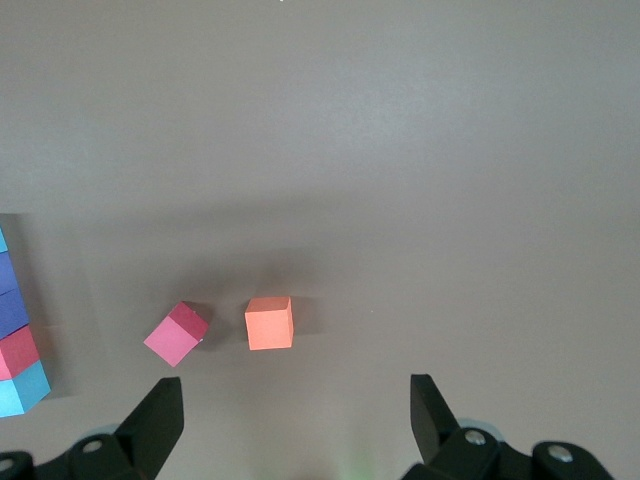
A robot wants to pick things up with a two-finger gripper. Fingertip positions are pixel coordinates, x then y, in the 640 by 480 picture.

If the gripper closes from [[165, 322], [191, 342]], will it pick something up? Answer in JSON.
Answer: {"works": false, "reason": "too_narrow"}

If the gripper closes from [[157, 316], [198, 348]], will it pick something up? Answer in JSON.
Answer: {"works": true}

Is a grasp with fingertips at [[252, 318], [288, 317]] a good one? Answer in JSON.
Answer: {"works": false, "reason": "too_narrow"}

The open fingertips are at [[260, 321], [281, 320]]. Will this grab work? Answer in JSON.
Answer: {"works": false, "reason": "too_narrow"}

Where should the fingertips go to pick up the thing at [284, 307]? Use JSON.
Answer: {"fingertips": [[244, 323], [297, 319]]}

